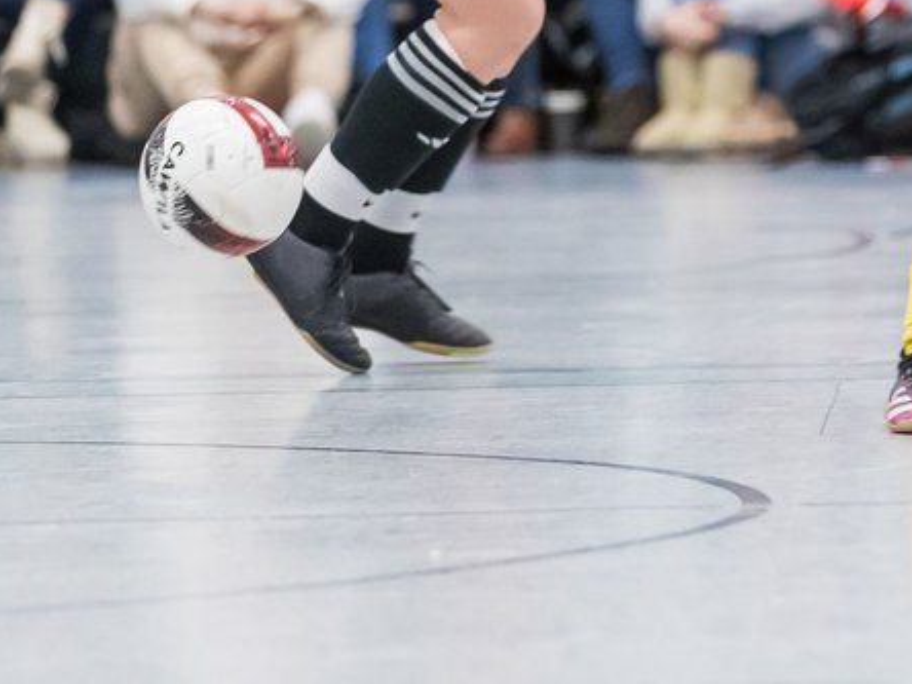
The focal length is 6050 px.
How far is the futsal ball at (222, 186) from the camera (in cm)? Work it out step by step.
Endpoints: (139, 173), (304, 173)
True size ≈ 25.5 cm
Apparent size = 304 − 139 = 165 px
Distance from the camera = focal length × true size ÷ apparent size = 6050 × 25.5 ÷ 165 = 935.0 cm
